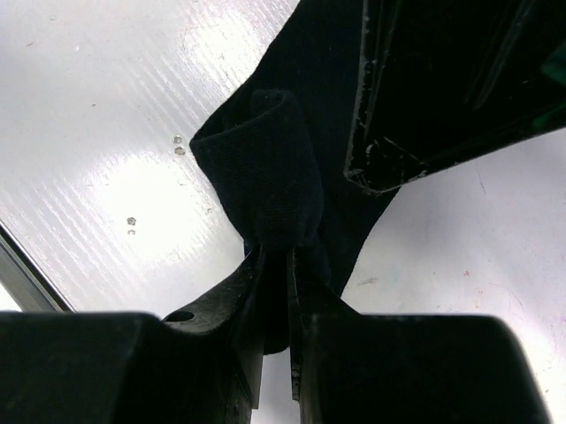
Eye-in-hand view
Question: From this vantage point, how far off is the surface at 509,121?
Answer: approximately 6.9 cm

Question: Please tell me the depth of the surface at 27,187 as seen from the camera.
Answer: approximately 15.4 cm

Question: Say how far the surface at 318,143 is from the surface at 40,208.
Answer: approximately 12.9 cm

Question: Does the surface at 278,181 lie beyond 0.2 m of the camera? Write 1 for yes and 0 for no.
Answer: 0

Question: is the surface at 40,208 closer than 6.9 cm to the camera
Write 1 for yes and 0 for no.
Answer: 0

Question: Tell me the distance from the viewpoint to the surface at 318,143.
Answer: approximately 15.6 cm

